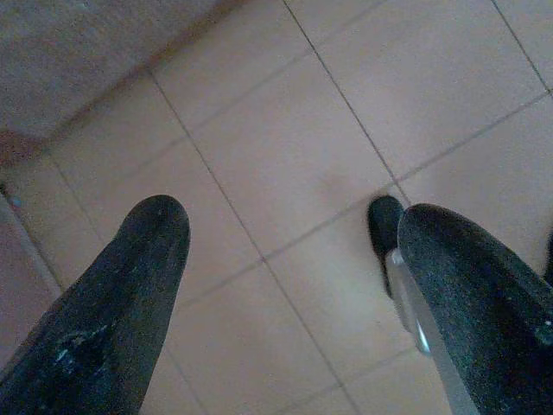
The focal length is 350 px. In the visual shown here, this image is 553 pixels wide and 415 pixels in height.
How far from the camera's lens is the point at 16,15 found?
40.8cm

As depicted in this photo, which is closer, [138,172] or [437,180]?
[437,180]

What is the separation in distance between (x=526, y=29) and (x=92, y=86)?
736 mm

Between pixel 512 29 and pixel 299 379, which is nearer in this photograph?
pixel 512 29

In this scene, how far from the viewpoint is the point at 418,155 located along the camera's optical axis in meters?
0.627

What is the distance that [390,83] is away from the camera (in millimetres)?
622

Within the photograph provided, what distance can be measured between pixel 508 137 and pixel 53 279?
0.943m

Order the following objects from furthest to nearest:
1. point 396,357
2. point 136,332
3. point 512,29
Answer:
point 396,357
point 512,29
point 136,332

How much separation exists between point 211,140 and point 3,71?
33.3cm

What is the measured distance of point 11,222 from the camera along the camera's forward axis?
0.735 meters

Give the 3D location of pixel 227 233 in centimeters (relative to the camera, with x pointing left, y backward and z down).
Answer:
(10.3, -71.2, 5.1)

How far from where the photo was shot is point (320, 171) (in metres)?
0.662

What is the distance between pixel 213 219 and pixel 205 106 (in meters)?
0.225

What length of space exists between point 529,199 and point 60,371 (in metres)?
0.725

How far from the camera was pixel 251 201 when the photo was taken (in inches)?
27.38

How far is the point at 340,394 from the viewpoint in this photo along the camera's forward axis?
27.79 inches

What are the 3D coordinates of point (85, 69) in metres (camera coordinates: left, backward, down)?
(0.303, -0.548, -0.220)

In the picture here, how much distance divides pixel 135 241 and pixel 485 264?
73 mm

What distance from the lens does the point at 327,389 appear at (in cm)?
70.9

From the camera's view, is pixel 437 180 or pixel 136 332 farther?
pixel 437 180

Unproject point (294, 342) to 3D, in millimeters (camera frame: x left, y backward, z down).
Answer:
(-33, -710, 273)

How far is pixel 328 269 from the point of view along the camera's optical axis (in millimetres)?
680

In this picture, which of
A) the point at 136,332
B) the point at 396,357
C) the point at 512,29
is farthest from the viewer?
the point at 396,357
